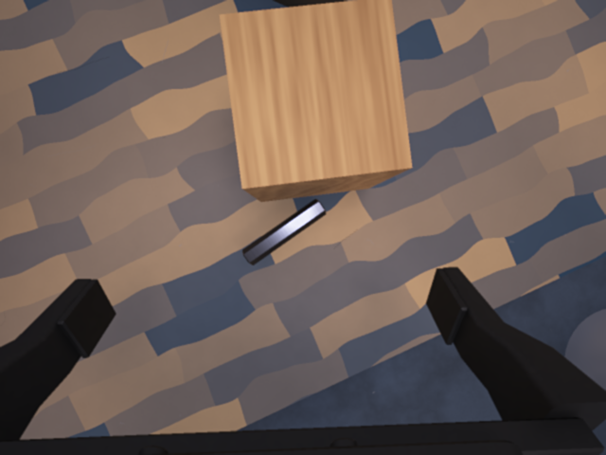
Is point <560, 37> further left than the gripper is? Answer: No.
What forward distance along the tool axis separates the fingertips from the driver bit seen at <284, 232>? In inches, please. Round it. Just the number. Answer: 2
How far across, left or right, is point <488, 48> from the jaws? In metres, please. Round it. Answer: 0.11 to the right
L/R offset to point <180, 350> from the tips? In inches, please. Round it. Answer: 2 to the left
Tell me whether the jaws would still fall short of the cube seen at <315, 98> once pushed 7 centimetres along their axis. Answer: No.
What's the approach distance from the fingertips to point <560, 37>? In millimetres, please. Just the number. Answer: 108
